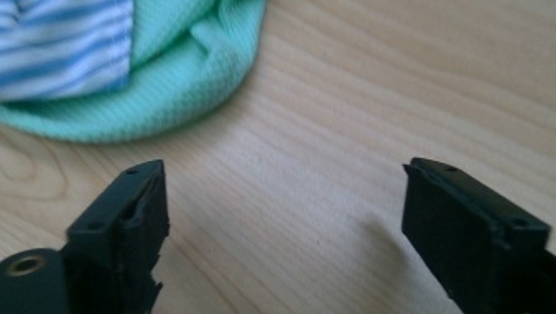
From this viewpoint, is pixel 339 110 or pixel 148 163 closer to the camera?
pixel 148 163

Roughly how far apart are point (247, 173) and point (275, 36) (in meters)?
0.064

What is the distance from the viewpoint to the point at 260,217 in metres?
0.116

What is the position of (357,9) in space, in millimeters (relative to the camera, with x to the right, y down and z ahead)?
(36, -67, 163)

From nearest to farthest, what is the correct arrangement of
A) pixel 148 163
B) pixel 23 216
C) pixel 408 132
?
pixel 148 163, pixel 23 216, pixel 408 132

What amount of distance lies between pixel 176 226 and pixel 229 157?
3.0 cm

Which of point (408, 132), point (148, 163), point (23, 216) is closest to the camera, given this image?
point (148, 163)

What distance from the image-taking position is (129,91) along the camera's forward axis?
131 millimetres

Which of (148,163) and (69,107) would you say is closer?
(148,163)

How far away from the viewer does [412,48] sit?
15.4 centimetres

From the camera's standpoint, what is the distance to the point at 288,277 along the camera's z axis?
0.357 feet

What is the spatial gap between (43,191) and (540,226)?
135 mm

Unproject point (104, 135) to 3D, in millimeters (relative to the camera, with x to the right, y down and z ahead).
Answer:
(-58, -7, 116)

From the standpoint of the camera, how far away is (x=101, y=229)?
0.204 ft

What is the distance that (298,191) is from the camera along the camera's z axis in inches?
4.78

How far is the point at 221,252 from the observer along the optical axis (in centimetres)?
11.1

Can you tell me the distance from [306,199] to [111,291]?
70mm

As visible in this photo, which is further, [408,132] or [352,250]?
[408,132]

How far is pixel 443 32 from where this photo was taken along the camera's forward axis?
0.524ft

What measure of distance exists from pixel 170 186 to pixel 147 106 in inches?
1.16

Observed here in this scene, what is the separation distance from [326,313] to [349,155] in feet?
0.174

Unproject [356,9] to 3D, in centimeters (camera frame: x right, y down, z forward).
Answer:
(3.5, -6.7, 16.3)

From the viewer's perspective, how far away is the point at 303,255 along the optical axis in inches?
4.41
